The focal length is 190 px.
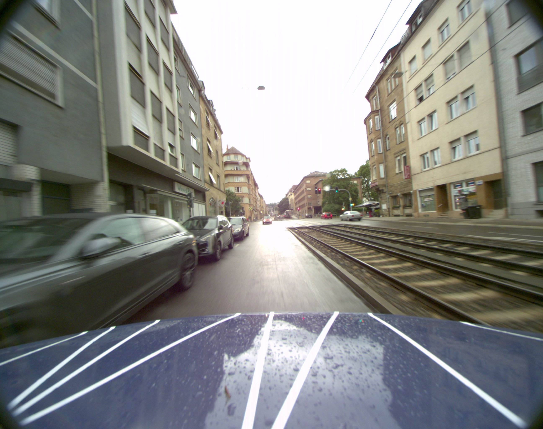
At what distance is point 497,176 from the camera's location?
13514 millimetres

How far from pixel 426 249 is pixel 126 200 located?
14005 mm

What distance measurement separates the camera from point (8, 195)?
4944mm

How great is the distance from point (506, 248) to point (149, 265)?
9.92 meters

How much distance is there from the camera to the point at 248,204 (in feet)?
187

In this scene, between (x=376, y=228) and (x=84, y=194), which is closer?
(x=84, y=194)

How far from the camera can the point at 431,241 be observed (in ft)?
27.3

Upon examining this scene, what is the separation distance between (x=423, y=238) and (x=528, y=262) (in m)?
4.25

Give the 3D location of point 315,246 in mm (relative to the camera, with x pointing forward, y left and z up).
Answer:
(10062, -2262, -1543)

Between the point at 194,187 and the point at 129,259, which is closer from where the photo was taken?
the point at 129,259

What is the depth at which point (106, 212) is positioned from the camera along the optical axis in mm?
7686

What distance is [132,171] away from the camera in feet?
32.4

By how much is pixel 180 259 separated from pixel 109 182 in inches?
291

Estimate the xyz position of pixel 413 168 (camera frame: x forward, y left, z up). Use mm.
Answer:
(21290, -15756, 5327)

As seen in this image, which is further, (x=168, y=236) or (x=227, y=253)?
(x=227, y=253)

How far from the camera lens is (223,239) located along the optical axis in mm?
7700

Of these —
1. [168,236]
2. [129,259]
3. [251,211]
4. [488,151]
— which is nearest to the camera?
[129,259]

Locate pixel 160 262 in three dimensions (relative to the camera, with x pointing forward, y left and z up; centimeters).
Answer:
(325, 190, -78)

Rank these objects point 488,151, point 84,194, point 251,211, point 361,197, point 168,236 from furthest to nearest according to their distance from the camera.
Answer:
point 361,197, point 251,211, point 488,151, point 84,194, point 168,236

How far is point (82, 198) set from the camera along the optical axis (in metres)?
7.57

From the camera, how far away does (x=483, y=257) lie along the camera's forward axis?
5.95m

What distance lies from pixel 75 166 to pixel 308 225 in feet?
68.1

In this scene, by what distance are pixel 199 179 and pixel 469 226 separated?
21973 millimetres
